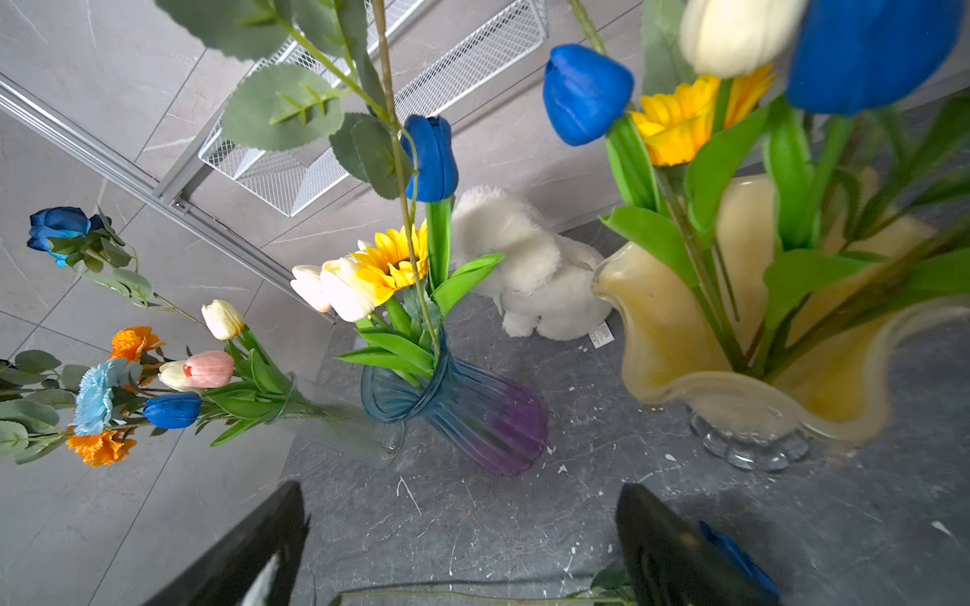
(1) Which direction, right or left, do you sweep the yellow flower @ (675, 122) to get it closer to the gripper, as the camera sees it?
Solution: left
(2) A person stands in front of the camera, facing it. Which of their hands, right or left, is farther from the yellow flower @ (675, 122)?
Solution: right
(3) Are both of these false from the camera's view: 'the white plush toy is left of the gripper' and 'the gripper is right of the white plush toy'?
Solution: yes
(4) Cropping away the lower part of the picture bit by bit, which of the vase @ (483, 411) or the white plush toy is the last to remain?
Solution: the white plush toy
